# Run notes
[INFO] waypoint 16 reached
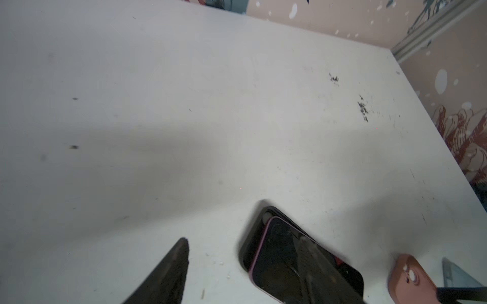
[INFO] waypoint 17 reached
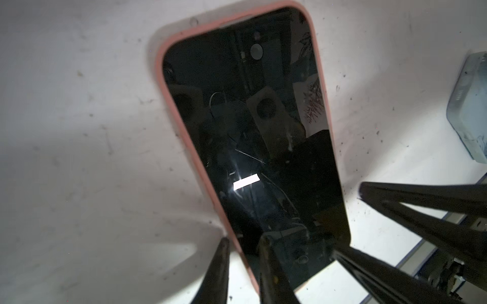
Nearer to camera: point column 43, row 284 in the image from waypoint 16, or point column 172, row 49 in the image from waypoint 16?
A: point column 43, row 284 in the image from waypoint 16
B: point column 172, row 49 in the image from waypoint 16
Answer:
A
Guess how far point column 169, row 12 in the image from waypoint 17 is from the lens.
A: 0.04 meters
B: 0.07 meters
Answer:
B
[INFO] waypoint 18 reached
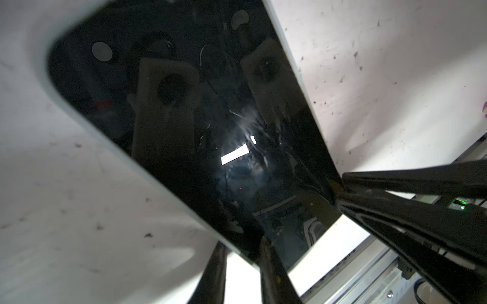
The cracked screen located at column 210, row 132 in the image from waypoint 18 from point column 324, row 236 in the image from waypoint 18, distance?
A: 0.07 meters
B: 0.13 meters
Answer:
B
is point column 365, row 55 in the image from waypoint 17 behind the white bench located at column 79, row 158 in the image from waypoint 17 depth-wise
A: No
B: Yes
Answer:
B
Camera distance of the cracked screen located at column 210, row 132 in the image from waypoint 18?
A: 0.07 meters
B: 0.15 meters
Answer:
A
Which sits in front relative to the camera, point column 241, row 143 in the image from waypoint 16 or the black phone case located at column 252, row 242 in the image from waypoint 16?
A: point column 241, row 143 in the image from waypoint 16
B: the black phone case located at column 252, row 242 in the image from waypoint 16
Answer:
B
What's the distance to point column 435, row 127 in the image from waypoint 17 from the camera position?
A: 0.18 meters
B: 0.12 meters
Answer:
A
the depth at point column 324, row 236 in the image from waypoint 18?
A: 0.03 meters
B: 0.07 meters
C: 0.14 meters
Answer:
C
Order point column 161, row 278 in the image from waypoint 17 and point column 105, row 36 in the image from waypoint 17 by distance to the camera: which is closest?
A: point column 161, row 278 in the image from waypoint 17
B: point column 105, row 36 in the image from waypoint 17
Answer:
B
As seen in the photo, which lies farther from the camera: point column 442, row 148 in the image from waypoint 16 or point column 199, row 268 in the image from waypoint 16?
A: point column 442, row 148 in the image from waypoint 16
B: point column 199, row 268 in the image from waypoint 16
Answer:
A
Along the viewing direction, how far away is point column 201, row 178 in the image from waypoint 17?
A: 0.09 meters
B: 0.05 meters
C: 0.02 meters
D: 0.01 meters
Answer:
A
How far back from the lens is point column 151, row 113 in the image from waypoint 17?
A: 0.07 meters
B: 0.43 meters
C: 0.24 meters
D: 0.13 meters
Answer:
A
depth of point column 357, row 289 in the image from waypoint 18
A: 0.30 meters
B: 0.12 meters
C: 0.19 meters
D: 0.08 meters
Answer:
C
